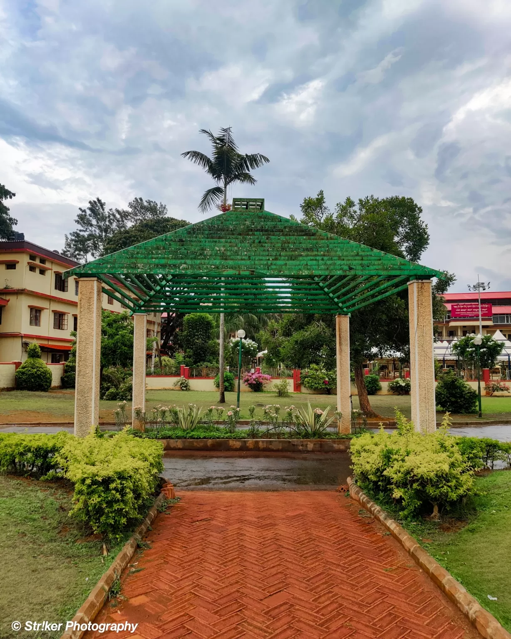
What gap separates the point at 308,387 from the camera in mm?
30156

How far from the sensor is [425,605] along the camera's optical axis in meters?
3.30

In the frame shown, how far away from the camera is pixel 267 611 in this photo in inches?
125

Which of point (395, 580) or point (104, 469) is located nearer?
point (395, 580)

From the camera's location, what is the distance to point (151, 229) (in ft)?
141

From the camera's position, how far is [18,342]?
28.1 meters

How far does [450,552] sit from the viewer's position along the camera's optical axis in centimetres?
412

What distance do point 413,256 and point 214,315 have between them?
687 inches

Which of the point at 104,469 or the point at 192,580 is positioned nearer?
the point at 192,580

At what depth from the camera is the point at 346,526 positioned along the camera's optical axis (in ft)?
16.7

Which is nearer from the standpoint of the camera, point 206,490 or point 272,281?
point 206,490

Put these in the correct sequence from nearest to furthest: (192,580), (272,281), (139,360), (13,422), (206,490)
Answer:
(192,580)
(206,490)
(272,281)
(139,360)
(13,422)

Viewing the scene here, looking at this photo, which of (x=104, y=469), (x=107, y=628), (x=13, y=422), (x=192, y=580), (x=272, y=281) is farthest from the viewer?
(x=13, y=422)

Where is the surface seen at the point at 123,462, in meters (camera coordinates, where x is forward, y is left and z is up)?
(4.74, 1.38, -1.49)

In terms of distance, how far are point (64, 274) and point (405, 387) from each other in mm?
26300

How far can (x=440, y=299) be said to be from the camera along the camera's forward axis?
62.7 ft

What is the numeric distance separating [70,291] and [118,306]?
219 inches

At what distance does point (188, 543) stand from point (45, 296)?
2876 centimetres

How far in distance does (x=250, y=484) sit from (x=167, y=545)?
3.36 meters

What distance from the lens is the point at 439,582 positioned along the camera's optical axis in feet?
11.7

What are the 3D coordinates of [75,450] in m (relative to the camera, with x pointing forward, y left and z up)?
(5.14, 2.03, -1.48)

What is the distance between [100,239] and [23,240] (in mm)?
24751

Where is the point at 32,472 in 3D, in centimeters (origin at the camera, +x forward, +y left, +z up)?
(636, 312, -214)
